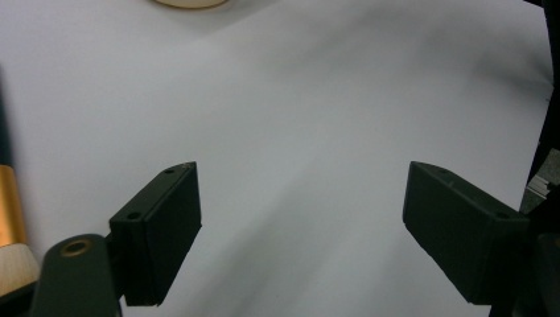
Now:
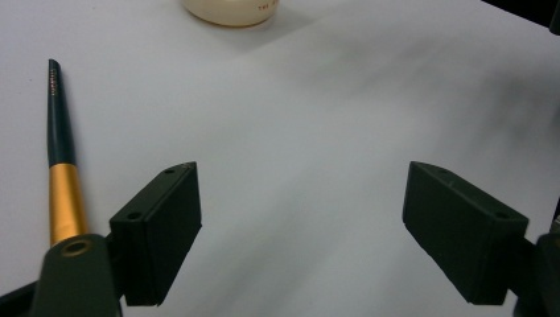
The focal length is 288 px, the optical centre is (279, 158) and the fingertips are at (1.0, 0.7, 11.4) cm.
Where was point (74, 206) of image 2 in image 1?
[9, 212]
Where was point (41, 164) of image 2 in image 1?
out of view
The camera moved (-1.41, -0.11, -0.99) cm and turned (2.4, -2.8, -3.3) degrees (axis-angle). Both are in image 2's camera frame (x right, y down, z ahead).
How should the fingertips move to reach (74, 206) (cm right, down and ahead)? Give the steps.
In image 1: (9, 212)
Lens distortion: small
With the camera's turn undone = (9, 212) rotated by (-2.4, 2.8, 3.3) degrees = (30, 207)
Shift in x = 30 − 74 = -44 px
Pixels from centre = 30 − 279 = -249 px
Depth = (focal length × move right − pixels from centre × move ahead) ÷ shift = (288 × (-1.41) − (-249) × (-0.99)) ÷ (-44) = (-406.08 − 246.51) ÷ (-44) = -652.59 ÷ (-44) = 14.8 cm
Right of the camera ≈ -10.7 cm
Down from the camera ≈ 2.5 cm
From the fingertips = (right, down, depth) − fingertips = (-10.7, 2.5, 14.8) − (1.0, 0.7, 11.4) = (-11.7, 1.8, 3.4) cm
Would the fingertips close on that exact spot? no
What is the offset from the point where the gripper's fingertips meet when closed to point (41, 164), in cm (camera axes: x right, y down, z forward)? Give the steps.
In image 1: out of view, so can't triangulate
Depth by eye ≈ 16.3 cm
Right of the camera ≈ -13.7 cm
Down from the camera ≈ 0.3 cm
From the fingertips = (right, down, depth) − fingertips = (-13.7, 0.3, 16.3) − (1.0, 0.7, 11.4) = (-14.7, -0.4, 4.9) cm
Would the fingertips close on that exact spot? no
